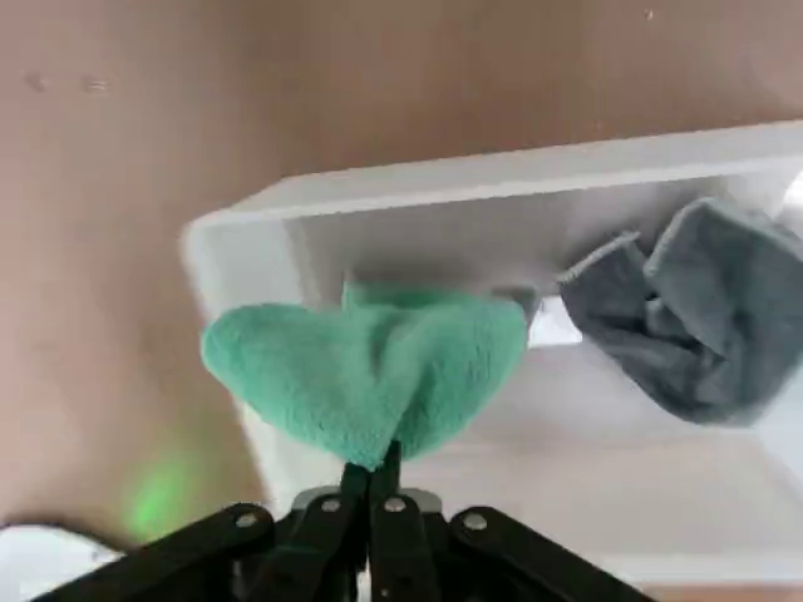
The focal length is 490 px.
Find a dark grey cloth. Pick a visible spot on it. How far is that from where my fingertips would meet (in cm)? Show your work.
Where the fingertips would meet: at (377, 465), depth ≈ 15.6 cm
Dark grey cloth: at (700, 319), depth ≈ 27.4 cm
Ahead = object depth - fingertip depth = 27.4 - 15.6 = 11.8 cm
Right of the fingertips ≈ 17.7 cm
Down from the fingertips ≈ -4.4 cm
Distance = √(ahead² + right² + down²) = √(11.8² + 17.7² + (-4.4)²) = 21.7 cm
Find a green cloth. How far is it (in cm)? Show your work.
Position in the image: (403, 364)
Edge pixels: (205, 361), (498, 387)
Span in the image = √((498 - 205)² + (387 - 361)²) = 294 px
True span ≈ 10.4 cm
Distance from the camera = focal length · true span / span in the image = 490 · 10.4 / 294 = 17.3 cm
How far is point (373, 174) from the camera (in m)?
0.244
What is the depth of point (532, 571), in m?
0.087
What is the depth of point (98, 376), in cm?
36.5
